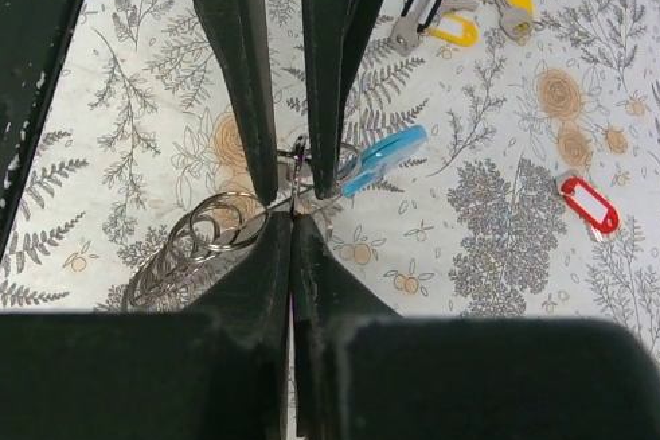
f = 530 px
Operator: After the wrist spins the camera 180 degrees about its viewing axis, where does the red-tagged key @ x=575, y=191 appear, left or right?
Robot: left
Operator: In image pixel coordinates, with x growing rightward, does the red-tagged key @ x=575, y=191 have a larger x value than the yellow tag @ x=453, y=27?
Robot: yes
Operator: In pixel coordinates where y counts downward from the top row, which of the red-tagged key @ x=575, y=191 or the yellow tag @ x=453, y=27 has the larger y value?
Robot: the red-tagged key
